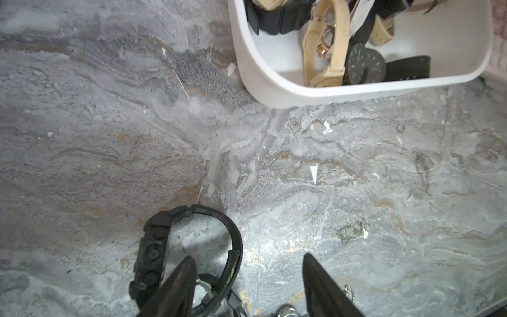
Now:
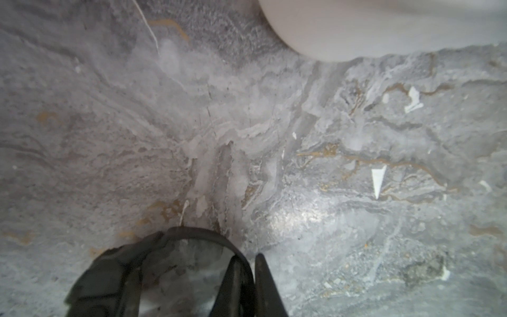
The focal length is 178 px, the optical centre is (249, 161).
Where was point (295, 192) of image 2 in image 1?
[267, 180]
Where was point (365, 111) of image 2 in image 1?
[302, 133]
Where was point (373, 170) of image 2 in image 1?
[311, 167]
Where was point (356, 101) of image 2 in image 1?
[296, 128]
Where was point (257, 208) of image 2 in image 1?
[244, 190]
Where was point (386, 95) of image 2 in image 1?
[312, 125]
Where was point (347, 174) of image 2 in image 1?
[296, 169]
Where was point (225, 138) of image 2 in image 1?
[225, 148]
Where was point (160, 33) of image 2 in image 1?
[191, 94]
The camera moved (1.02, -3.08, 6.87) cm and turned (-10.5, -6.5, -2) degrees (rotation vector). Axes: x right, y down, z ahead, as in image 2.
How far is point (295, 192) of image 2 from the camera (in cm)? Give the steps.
In image 1: (267, 180)
Lens distortion: small
With the camera's turn undone = (267, 180) rotated by (10.5, 6.5, 2) degrees = (288, 148)
Disparity in y = 148 - 192 = -44 px
Pixels from centre = 148 - 161 = -13 px
Depth = (focal length * move down - pixels from centre * move ahead) / disparity = (178 * (-3.08) - (-13) * 6.87) / (-44) = (-548.24 - (-89.31)) / (-44) = -458.93 / (-44) = 10.4 cm
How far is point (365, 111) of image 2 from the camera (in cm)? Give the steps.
In image 1: (302, 133)
Lens distortion: small
With the camera's turn undone = (302, 133) rotated by (10.5, 6.5, 2) degrees = (330, 99)
Disparity in x = 330 - 365 = -35 px
Pixels from centre = 330 - 249 = 81 px
Depth = (focal length * move right - pixels from centre * move ahead) / disparity = (178 * 1.02 - 81 * 6.87) / (-35) = (181.56 - 556.47) / (-35) = -374.91 / (-35) = 10.7 cm
